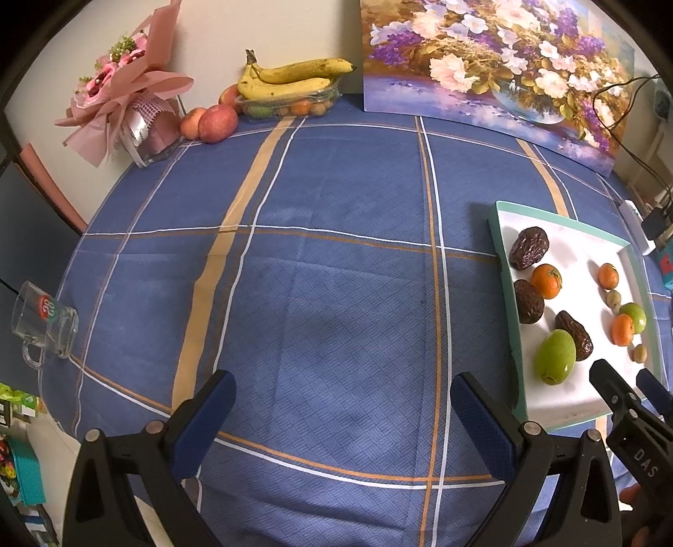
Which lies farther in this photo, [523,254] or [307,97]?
[307,97]

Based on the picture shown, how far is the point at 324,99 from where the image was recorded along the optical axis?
0.35 m

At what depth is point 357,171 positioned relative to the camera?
11.65 inches

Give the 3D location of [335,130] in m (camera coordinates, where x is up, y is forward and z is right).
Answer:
(0.259, 0.345, -0.009)

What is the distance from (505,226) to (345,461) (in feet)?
0.96

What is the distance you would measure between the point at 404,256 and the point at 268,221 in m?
0.15

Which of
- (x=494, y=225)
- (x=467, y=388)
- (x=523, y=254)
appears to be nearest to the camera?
(x=467, y=388)

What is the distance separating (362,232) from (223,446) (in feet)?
0.79

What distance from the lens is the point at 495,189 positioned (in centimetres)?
27.4

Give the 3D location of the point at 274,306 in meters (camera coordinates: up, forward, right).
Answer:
(-0.009, 0.229, -0.060)

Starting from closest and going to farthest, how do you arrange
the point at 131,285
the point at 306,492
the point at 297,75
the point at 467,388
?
the point at 467,388, the point at 306,492, the point at 131,285, the point at 297,75

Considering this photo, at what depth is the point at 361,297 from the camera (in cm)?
22.7

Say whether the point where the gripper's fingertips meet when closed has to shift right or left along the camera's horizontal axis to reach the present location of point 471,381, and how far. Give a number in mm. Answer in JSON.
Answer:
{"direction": "right", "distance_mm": 52}

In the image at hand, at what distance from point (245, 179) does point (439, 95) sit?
0.35 meters

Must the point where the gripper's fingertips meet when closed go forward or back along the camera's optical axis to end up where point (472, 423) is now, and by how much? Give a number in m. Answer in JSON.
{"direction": "back", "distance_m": 0.050}

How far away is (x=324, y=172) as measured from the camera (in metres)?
0.30

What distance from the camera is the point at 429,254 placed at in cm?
24.2

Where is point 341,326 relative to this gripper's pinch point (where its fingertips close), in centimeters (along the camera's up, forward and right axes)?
(0.9, 8.6, 0.1)

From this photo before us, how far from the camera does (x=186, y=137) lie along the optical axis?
380mm

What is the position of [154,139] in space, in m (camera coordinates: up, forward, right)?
(0.307, 0.339, -0.367)

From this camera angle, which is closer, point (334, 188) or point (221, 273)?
point (221, 273)

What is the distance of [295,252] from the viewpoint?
25.1cm

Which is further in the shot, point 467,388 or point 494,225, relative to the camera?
point 494,225

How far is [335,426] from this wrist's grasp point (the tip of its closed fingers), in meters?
0.08

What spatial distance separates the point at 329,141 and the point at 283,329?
281mm

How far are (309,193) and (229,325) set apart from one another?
0.17 metres

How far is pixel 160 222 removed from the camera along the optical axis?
29.5 cm
